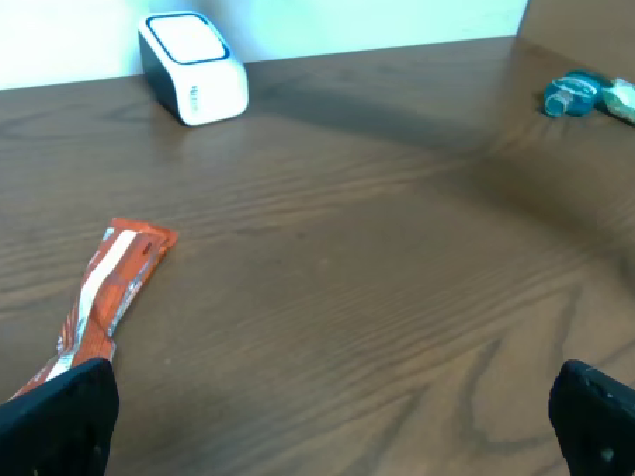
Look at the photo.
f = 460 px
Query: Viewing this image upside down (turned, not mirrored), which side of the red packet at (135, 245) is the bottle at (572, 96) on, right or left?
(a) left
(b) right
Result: a
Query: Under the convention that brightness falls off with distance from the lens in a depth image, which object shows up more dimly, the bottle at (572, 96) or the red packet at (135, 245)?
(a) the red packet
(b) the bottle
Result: b
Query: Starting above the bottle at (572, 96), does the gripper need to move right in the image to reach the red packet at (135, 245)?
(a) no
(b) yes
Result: a
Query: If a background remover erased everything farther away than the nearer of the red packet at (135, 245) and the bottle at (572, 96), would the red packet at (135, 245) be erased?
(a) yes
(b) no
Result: b
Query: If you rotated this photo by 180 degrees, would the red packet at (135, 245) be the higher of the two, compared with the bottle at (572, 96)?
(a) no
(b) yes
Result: b
